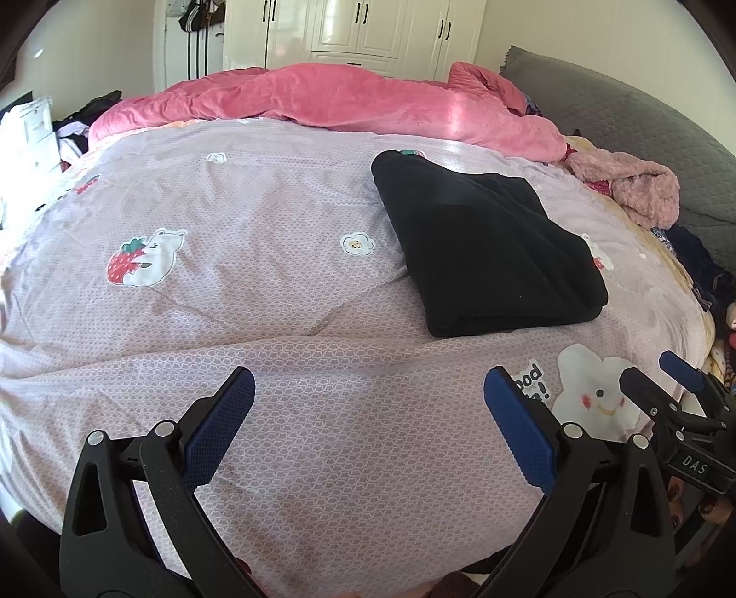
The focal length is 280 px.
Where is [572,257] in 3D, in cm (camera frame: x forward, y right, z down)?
(20.7, 18.5, -3.3)

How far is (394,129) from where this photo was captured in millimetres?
493

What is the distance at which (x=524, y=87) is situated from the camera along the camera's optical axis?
132.8cm

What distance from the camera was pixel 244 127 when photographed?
44.6 cm

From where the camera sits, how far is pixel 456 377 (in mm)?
174

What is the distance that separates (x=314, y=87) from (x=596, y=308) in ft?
2.083

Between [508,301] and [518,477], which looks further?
[508,301]

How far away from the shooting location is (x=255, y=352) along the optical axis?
0.504 feet

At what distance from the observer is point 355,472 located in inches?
5.04

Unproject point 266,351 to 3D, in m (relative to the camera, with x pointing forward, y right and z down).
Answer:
(0.156, -0.059, 0.034)

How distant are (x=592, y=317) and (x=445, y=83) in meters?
1.310

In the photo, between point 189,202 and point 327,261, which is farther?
point 189,202

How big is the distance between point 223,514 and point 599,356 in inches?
12.18

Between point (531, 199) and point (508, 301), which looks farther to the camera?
point (531, 199)

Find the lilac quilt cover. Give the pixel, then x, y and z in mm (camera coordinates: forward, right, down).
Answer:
(258, 295), at (206, -84, 1)

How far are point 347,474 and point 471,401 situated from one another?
8.8 cm

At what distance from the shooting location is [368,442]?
0.462 ft

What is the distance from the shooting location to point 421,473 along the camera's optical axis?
13.0cm
